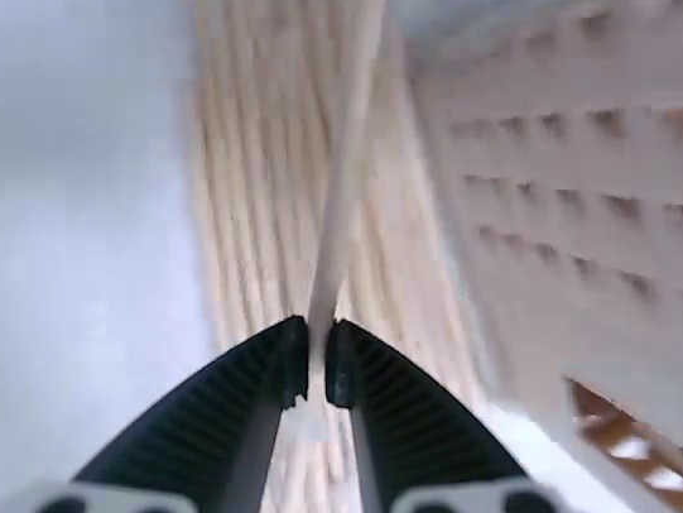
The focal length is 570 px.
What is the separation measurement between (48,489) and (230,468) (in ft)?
0.079

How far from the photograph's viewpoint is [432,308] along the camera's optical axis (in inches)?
7.92

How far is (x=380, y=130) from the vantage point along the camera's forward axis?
181 mm

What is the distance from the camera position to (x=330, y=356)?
5.05 inches

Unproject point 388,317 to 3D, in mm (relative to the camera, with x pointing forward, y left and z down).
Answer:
(199, -16, 21)

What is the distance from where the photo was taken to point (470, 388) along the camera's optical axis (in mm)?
213

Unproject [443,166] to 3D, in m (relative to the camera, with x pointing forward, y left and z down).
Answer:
(0.175, -0.032, -0.028)

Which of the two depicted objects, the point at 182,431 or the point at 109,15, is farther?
the point at 109,15

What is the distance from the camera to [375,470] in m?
0.087

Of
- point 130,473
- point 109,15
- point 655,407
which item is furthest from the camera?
point 109,15

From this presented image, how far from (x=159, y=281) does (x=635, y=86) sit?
14.4cm

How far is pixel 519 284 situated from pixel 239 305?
0.289 feet

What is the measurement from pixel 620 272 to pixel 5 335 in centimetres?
17.0

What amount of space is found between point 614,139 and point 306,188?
0.103m

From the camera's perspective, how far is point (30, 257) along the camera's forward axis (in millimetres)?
172

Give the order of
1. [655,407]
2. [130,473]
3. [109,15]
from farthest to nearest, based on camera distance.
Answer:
[109,15] → [655,407] → [130,473]

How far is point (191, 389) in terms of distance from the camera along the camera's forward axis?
0.342ft

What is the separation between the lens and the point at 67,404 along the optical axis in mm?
183

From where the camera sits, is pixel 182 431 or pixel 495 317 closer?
pixel 182 431

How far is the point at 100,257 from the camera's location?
0.176 m

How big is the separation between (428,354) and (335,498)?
64mm

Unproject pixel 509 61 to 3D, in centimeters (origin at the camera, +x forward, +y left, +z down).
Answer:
(11.8, -3.5, -4.1)

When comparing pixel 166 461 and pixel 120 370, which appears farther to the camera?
pixel 120 370
